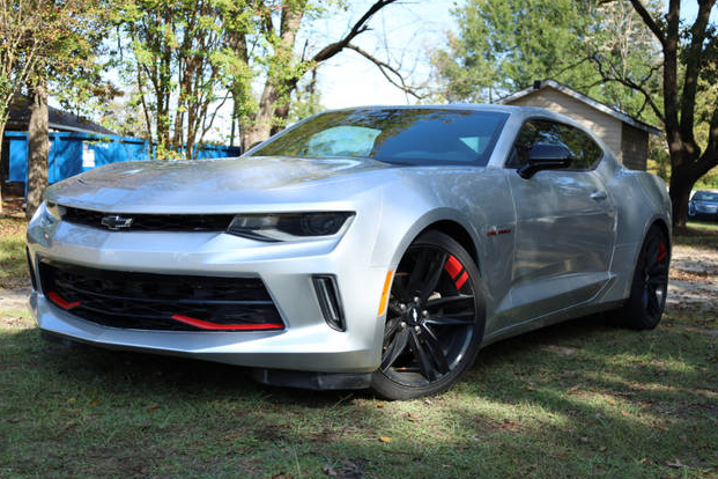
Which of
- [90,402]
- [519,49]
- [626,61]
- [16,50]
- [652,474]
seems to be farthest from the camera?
[519,49]

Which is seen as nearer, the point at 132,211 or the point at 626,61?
the point at 132,211

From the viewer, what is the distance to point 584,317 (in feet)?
20.1

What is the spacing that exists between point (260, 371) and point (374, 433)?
535 millimetres

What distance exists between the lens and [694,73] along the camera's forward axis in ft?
67.2

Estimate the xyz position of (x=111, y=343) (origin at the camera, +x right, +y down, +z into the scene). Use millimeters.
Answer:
(-1035, 433, 3252)

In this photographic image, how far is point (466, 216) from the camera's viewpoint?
374 centimetres

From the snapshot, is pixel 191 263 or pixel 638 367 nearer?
pixel 191 263

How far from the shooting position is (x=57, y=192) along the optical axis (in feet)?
12.1

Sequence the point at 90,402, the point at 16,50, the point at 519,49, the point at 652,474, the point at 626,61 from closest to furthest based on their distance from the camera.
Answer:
the point at 652,474 < the point at 90,402 < the point at 16,50 < the point at 626,61 < the point at 519,49

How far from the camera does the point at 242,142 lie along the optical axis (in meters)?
16.9

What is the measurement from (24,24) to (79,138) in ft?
25.2

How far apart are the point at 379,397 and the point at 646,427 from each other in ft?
3.82

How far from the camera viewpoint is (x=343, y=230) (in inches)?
124

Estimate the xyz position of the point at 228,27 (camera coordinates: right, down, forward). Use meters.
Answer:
(-2.14, -3.48, 12.77)

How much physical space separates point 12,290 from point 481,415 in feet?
15.2

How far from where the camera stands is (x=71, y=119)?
33.6 metres

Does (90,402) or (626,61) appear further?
(626,61)

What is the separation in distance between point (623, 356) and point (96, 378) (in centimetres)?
306

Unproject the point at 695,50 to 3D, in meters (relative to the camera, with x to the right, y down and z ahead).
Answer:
(8.60, -4.83, 19.95)

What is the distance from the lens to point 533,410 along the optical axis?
11.6ft

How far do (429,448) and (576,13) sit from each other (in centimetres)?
5433

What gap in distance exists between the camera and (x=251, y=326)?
3.17 metres
